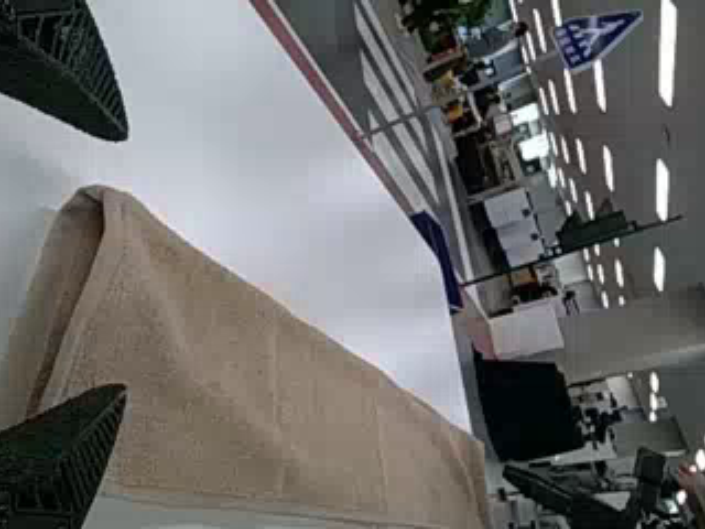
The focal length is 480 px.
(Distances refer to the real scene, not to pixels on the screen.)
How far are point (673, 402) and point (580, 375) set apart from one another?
2134 millimetres

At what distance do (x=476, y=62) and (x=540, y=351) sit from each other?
13.645ft

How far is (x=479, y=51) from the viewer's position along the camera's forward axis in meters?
6.829

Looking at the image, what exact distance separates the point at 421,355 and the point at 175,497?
576 millimetres

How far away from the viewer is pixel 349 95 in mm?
4006

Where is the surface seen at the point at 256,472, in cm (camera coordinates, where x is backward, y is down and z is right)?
(-33.4, 14.8, -6.8)

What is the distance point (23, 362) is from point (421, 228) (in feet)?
7.819

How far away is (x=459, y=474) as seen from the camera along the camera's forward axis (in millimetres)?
731

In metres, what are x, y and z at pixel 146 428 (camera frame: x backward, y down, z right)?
(-0.260, 0.092, -0.116)

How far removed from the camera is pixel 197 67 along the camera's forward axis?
431mm

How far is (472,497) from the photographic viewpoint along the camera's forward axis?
76.3 cm

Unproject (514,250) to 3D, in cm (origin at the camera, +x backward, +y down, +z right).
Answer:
(-735.1, -21.8, 241.1)

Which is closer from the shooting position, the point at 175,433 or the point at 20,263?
the point at 20,263

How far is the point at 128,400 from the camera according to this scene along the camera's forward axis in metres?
0.255

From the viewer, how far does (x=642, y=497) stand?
71.5 centimetres

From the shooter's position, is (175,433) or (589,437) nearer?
(175,433)

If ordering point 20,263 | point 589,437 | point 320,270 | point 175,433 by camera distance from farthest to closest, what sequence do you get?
point 589,437 > point 320,270 > point 175,433 > point 20,263

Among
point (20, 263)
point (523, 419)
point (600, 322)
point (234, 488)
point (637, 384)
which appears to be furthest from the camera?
point (637, 384)

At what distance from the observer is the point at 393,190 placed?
173.23 inches

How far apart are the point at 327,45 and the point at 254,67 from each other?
145.49 inches

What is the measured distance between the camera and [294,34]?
3247mm

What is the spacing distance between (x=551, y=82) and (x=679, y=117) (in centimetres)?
201.9

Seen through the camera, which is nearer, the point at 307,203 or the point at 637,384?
the point at 307,203
